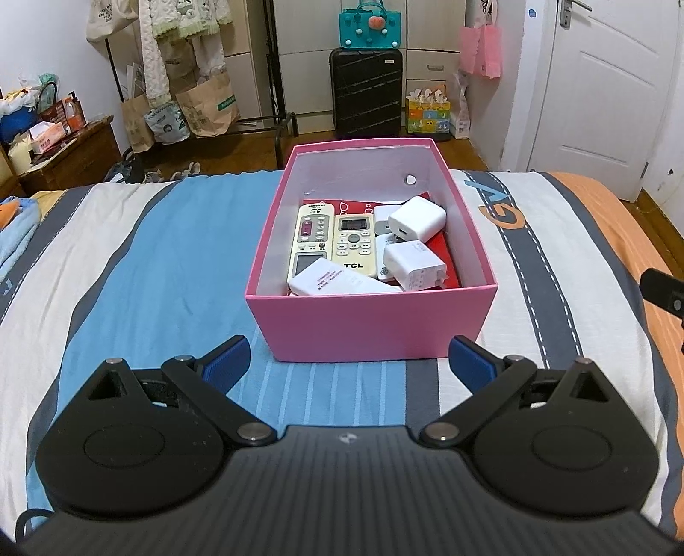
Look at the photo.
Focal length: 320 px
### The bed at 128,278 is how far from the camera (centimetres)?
The bed at 128,278 sits about 43.0 centimetres away.

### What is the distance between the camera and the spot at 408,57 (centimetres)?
Approximately 148.8 centimetres.

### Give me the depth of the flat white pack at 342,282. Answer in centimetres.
Close to 34.0 centimetres.

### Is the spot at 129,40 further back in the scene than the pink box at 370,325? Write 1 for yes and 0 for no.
1

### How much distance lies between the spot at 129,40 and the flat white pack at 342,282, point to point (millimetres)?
It comes to 1896 millimetres.

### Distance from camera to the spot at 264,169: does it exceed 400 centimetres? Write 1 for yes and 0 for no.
0

